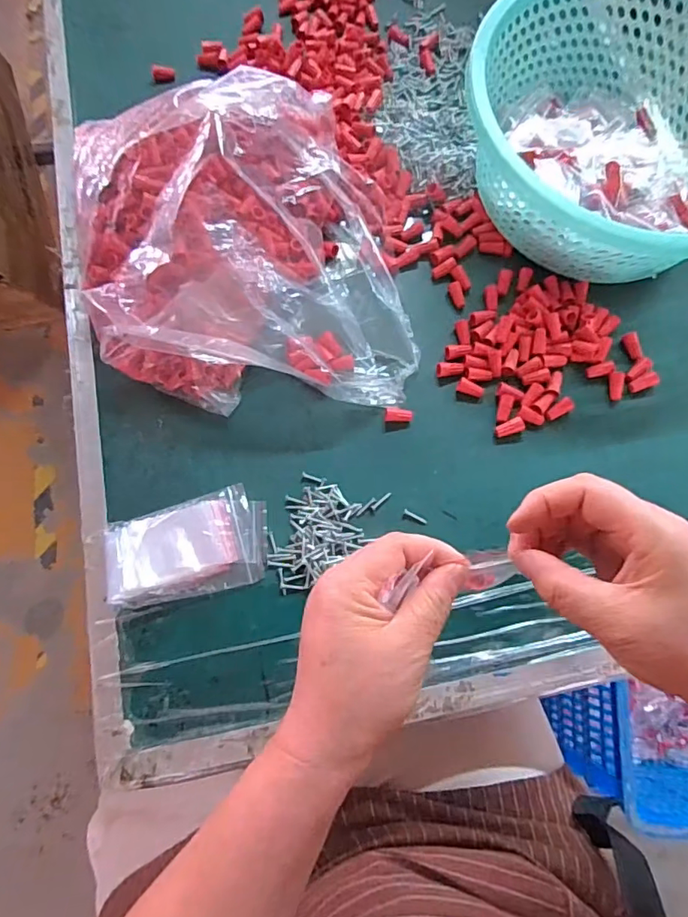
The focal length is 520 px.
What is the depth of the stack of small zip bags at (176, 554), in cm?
39.8
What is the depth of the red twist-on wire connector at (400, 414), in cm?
43.3
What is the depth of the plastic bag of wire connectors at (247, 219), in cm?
43.4
